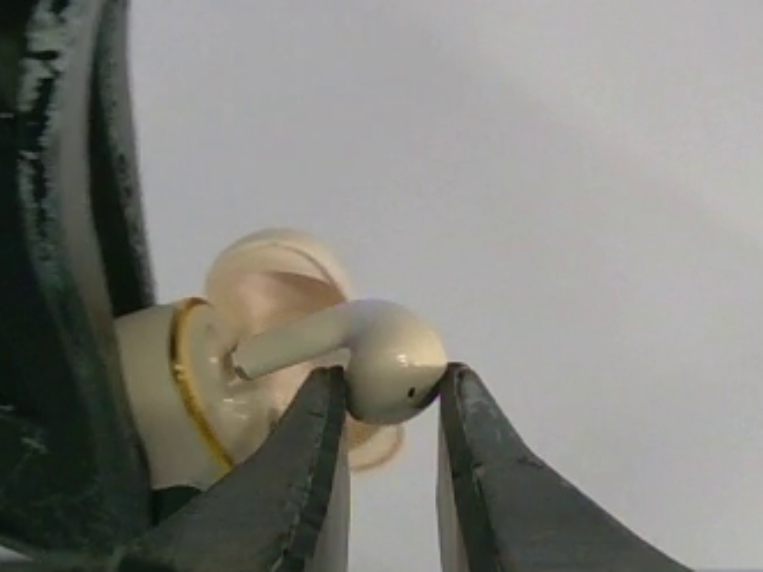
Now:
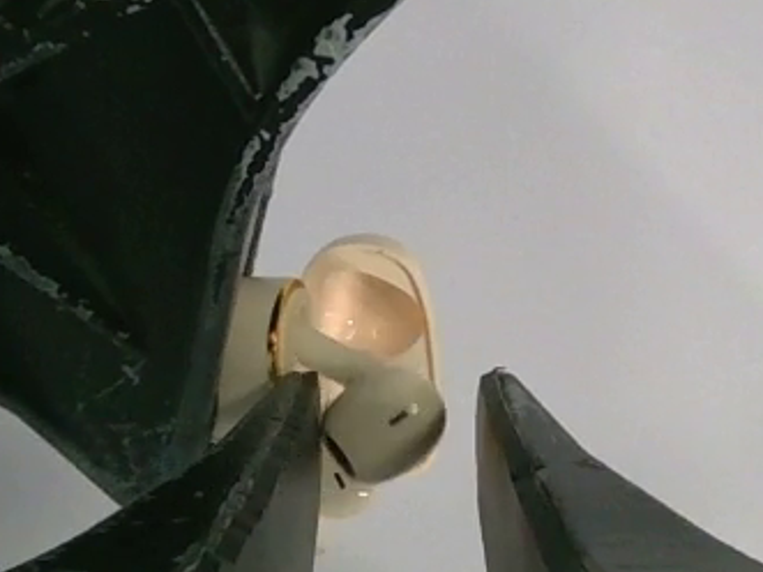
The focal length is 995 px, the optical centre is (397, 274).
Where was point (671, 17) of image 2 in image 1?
out of view
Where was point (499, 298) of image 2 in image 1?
[450, 277]
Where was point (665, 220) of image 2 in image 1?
[593, 159]
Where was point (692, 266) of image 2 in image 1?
[631, 198]
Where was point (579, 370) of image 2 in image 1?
[546, 327]
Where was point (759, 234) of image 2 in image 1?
[688, 150]
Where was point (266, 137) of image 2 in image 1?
moved
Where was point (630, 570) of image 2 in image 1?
on the gripper
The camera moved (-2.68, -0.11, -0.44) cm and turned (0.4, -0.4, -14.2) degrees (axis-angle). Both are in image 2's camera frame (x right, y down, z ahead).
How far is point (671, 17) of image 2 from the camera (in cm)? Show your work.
Match in image 1: out of view, so can't triangulate
Estimated depth ~ 59.0 cm
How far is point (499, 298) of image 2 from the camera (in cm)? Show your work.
Match in image 1: (450, 277)
Lens distortion: small
Without the rotation = (450, 277) rotated by (-0.4, 0.4, 14.2) degrees = (454, 298)
Parallax in x = 454 - 499 = -45 px
Pixels from centre = 454 - 397 = 57 px
Depth = (focal length * move right - pixels from centre * move ahead) / parallax = (995 * (-2.68) - 57 * (-0.44)) / (-45) = (-2666.6 - (-25.08)) / (-45) = -2641.52 / (-45) = 58.7 cm
